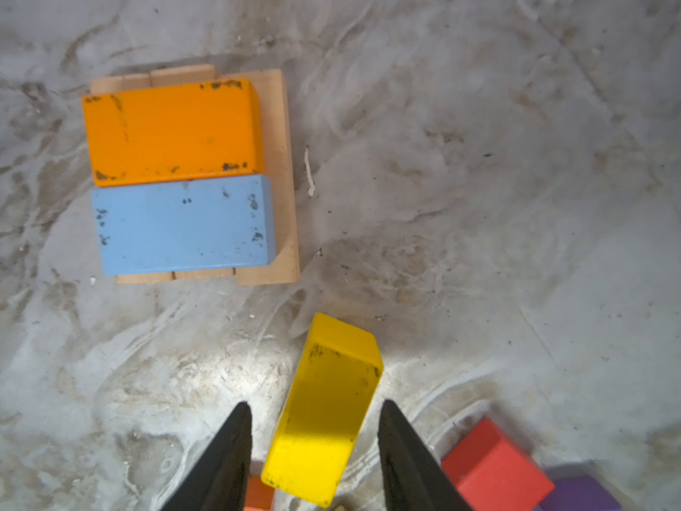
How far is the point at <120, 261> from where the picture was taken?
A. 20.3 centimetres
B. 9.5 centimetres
B. 9.5 centimetres
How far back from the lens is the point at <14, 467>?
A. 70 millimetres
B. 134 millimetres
B. 134 millimetres
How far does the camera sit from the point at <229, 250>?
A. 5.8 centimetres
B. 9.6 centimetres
B. 9.6 centimetres
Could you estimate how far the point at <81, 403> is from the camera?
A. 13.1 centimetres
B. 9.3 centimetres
A. 13.1 centimetres
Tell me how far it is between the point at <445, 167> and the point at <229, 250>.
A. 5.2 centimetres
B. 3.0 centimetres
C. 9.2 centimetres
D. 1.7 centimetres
C. 9.2 centimetres
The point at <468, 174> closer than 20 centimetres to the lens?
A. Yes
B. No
A. Yes
